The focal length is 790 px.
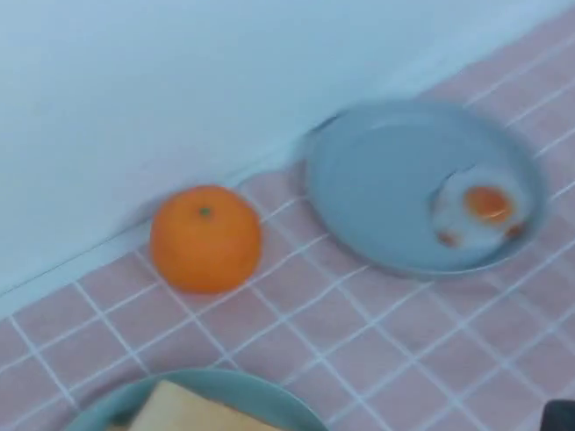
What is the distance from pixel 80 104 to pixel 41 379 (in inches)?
7.08

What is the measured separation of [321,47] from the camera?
0.586 metres

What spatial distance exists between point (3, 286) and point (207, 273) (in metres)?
0.143

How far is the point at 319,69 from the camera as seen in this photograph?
1.978 ft

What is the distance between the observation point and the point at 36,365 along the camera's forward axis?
51.9cm

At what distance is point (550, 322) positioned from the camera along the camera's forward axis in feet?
1.835

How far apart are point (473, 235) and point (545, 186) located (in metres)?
0.073

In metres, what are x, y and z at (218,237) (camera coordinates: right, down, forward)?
(-0.044, 0.014, 0.508)

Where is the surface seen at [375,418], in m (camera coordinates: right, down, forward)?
(0.057, 0.131, 0.506)

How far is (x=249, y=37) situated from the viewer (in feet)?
1.741

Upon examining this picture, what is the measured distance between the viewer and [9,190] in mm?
484

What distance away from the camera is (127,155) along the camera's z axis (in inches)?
20.83

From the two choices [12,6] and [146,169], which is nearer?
[12,6]

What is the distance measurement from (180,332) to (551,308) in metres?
0.264

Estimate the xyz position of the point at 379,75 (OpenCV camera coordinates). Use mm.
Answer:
(75, -114, 657)

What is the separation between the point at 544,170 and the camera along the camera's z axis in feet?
2.134

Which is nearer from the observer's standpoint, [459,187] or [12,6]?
[12,6]

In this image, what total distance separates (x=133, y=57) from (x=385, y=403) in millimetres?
269

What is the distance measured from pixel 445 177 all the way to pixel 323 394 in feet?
0.685

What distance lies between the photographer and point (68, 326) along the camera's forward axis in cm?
53.9
